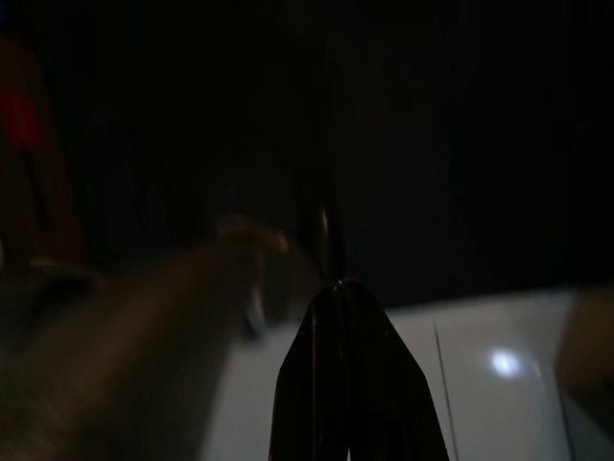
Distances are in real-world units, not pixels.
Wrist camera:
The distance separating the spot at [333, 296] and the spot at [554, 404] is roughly 74.2 cm.
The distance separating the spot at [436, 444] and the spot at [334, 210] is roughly 51.8 cm.
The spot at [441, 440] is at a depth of 6.3 cm.
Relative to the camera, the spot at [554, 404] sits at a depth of 64.3 cm.
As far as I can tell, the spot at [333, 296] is 9.1 cm from the camera.
